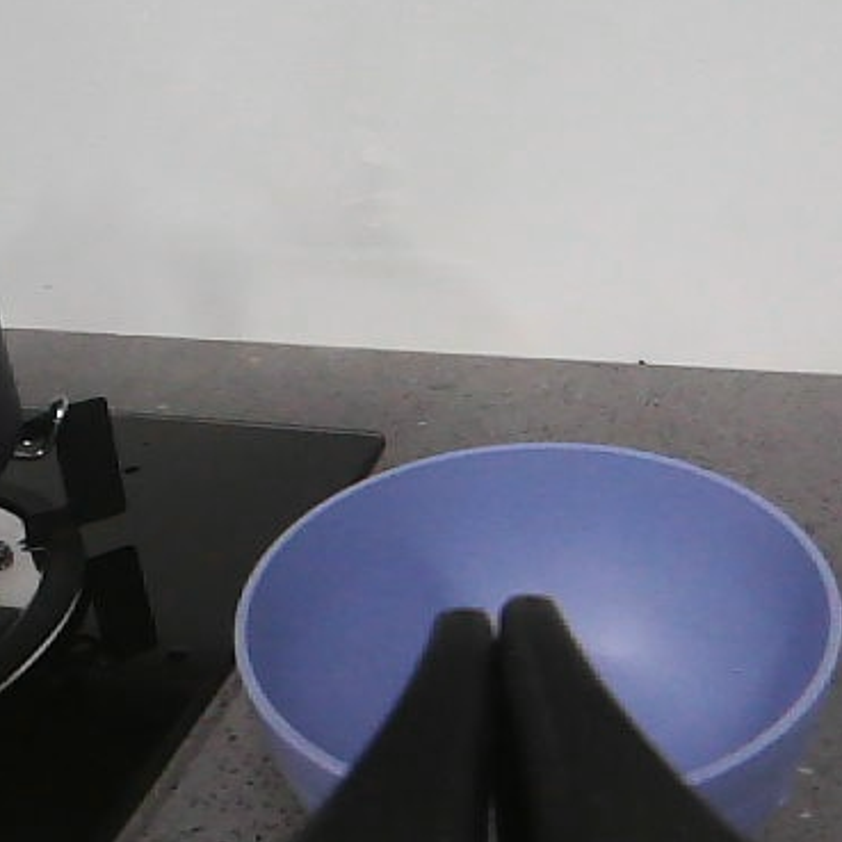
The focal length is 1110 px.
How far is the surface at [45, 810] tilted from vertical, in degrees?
90

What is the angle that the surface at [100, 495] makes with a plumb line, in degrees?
4

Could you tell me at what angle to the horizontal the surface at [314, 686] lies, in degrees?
71

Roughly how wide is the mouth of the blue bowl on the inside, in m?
0.138

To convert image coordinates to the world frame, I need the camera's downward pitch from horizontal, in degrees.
27

